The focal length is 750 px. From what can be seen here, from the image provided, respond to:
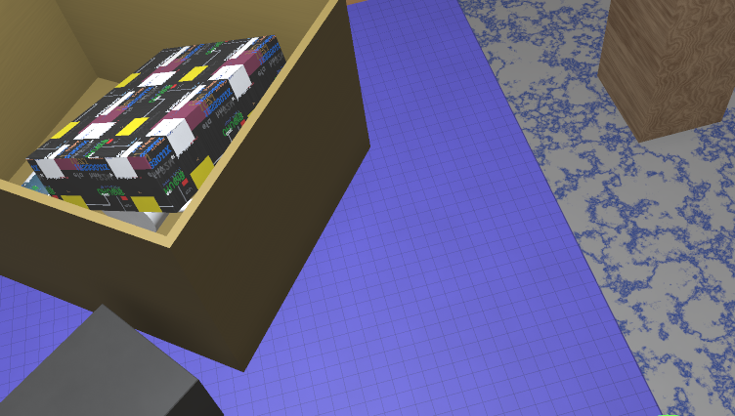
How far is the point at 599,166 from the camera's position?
6.367 feet

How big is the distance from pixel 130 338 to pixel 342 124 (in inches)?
11.64

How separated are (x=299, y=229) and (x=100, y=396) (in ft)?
0.79

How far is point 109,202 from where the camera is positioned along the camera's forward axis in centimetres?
67.2

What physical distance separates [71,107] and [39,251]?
0.33 metres

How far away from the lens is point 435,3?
1010 millimetres

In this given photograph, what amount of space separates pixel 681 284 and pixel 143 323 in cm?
135.6

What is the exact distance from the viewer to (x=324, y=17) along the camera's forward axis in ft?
2.23

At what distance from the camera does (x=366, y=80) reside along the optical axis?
93.9 cm

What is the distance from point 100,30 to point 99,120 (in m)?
0.25

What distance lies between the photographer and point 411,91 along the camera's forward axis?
0.92 metres

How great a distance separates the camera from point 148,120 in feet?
2.19

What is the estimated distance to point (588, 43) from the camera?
220.7cm

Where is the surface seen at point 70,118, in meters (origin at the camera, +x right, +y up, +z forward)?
(-0.375, 0.113, 0.954)

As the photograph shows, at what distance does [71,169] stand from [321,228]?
25.8cm

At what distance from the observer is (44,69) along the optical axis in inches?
35.73

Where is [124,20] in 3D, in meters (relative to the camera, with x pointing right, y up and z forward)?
(-0.279, 0.215, 0.868)

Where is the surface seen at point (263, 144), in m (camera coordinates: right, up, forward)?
(-0.087, 0.054, 0.634)
